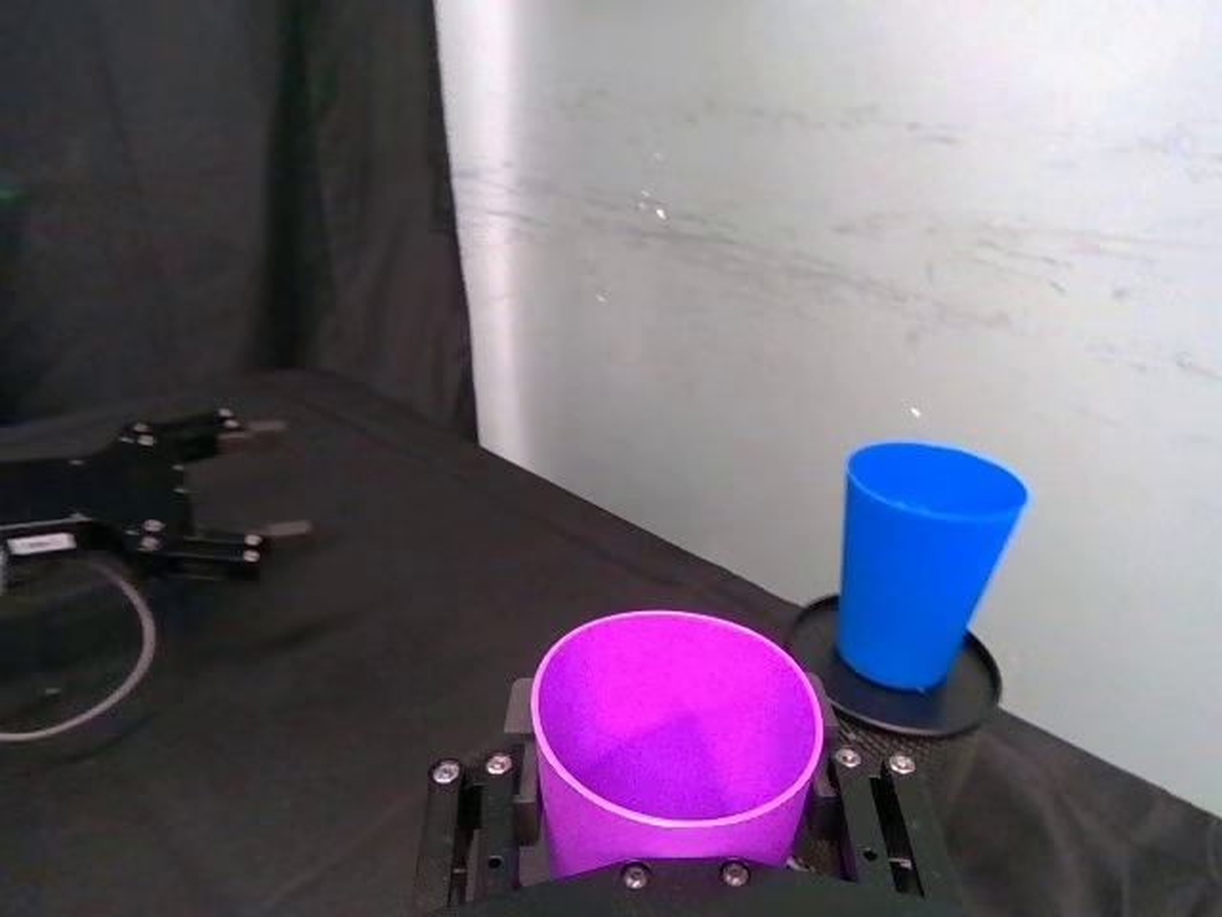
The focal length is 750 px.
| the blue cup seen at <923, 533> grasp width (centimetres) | 5.1 |
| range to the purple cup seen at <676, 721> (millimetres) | 163 |
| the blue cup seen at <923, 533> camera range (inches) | 9.9 |
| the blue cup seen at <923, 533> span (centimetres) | 9.6 |
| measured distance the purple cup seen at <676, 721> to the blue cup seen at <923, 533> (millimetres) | 130 |
